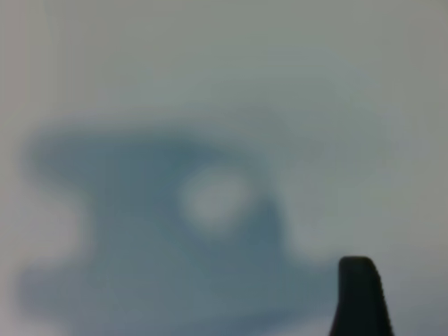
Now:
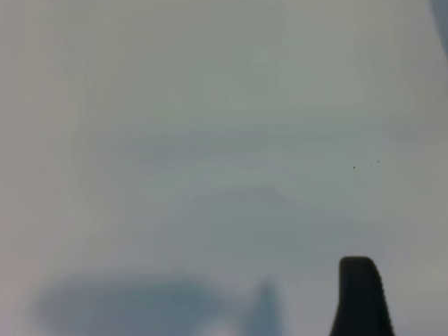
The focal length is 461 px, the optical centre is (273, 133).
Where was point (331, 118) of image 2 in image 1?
[338, 33]
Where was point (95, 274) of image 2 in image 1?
[73, 211]
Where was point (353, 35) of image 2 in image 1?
out of view
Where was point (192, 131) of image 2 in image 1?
[176, 46]
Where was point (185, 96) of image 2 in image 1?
[166, 1]
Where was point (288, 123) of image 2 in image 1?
[288, 39]
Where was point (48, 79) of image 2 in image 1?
out of view
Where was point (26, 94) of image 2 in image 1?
out of view
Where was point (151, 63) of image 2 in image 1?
out of view
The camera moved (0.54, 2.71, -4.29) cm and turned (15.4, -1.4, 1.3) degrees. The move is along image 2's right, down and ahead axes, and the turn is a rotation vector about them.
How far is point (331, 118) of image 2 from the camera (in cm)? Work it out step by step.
In image 1: (338, 33)
Lens distortion: small
With the camera's turn undone = (338, 33) rotated by (-15.4, 1.4, -1.3) degrees = (347, 157)
Shift in y = 157 − 118 = 39 px
Pixels from centre = 157 − 133 = 24 px
Depth = (focal length × move down − pixels from centre × move ahead) / shift = (461 × 2.71 − 24 × (-4.29)) / 39 = (1249.31 − (-102.96)) / 39 = 1352.27 / 39 = 34.7 cm
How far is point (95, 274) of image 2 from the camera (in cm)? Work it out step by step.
In image 1: (73, 211)
Lens distortion: small
With the camera's turn undone = (73, 211) rotated by (-15.4, 1.4, -1.3) degrees = (73, 351)
Shift in y = 351 − 274 = 77 px
Pixels from centre = 351 − 133 = 218 px
Depth = (focal length × move down − pixels from centre × move ahead) / shift = (461 × 2.71 − 218 × (-4.29)) / 77 = (1249.31 − (-935.22)) / 77 = 2184.53 / 77 = 28.4 cm
